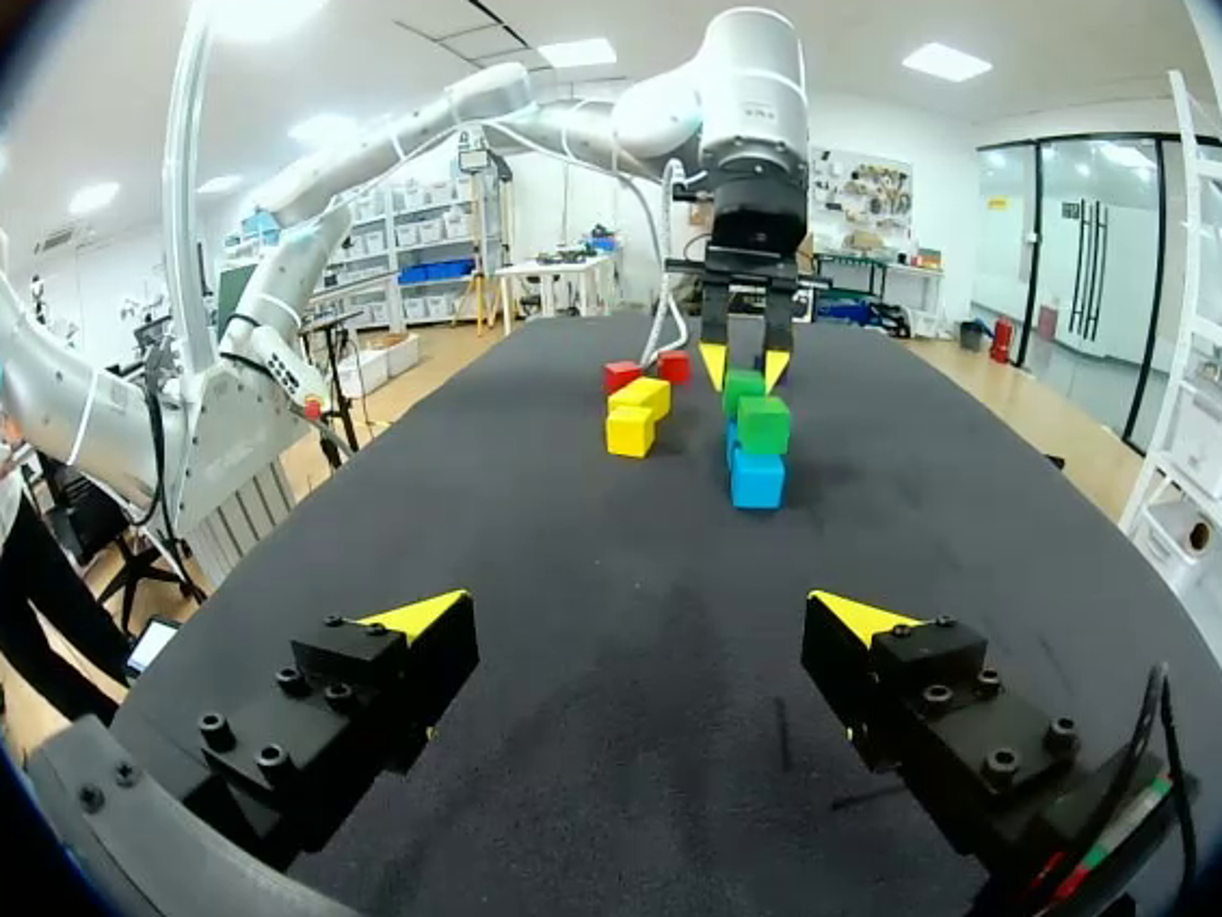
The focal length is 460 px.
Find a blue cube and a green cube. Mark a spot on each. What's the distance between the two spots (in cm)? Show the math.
Blue cube: at (760, 474), depth ≈ 28.4 cm
Green cube: at (764, 416), depth ≈ 28.8 cm
Difference across the image ≈ 3.7 cm
Depth difference = 28.8 - 28.4 = 0.4 cm
Straight-line distance = √(difference across the image² + depth difference²) = √(3.7² + 0.4²) = 3.7 cm
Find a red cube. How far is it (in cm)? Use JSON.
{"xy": [621, 373], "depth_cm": 45.9}
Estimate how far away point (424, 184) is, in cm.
381.7
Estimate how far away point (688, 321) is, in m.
0.790
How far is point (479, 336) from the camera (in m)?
3.837
